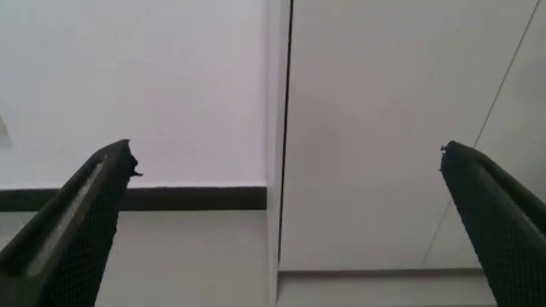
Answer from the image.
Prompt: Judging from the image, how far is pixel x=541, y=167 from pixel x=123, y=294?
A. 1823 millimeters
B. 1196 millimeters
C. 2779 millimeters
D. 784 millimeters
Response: D.

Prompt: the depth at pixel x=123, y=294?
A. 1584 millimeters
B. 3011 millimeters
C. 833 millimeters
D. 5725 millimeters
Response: C.

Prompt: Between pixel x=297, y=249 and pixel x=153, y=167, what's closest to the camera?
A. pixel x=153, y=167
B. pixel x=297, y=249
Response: B.

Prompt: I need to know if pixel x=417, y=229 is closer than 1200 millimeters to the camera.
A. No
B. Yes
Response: B.

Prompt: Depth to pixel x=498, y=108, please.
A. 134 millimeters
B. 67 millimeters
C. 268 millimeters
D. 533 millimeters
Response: D.

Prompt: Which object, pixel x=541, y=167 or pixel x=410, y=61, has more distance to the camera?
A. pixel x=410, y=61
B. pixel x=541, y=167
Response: B.

